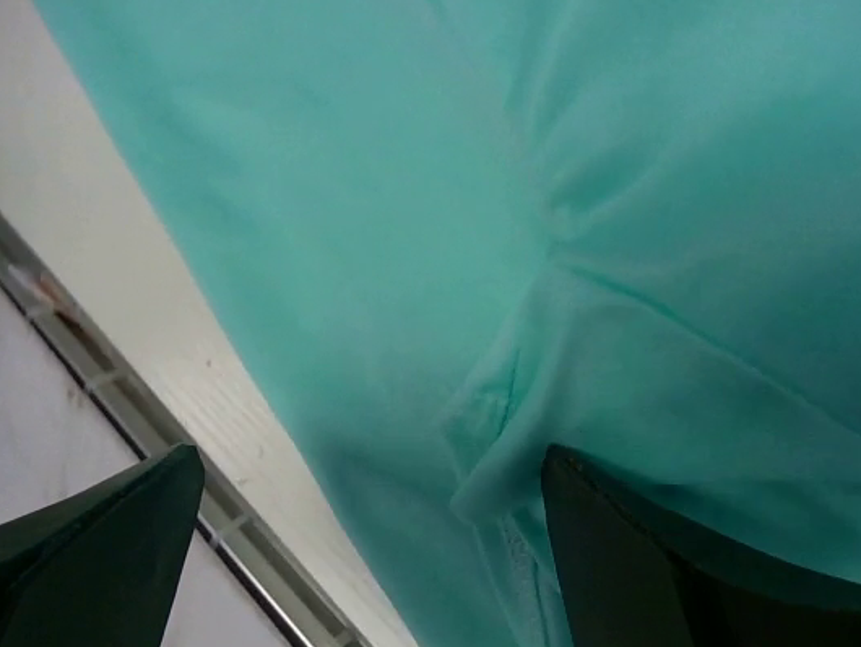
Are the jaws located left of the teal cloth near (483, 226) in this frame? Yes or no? yes
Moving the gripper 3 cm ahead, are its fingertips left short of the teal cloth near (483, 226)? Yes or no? yes
